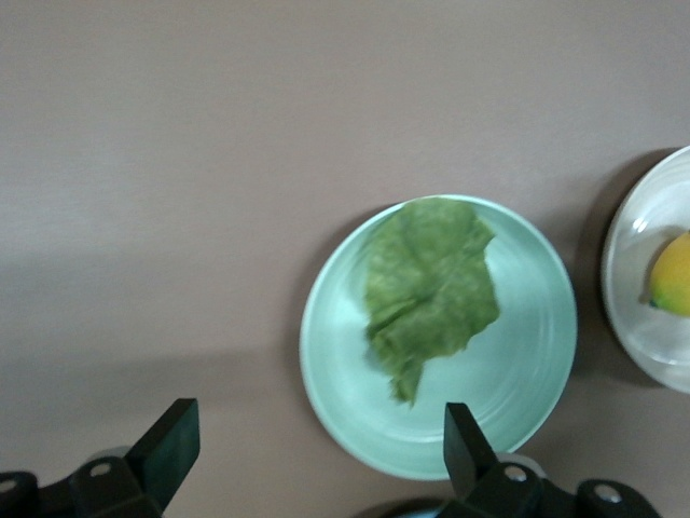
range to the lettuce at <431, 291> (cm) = 28.5
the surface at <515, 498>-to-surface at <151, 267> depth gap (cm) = 18.0
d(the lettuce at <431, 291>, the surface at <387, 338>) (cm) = 4.4
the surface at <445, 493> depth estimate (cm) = 32.0
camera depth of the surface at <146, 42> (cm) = 26.4
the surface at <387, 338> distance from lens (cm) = 28.3
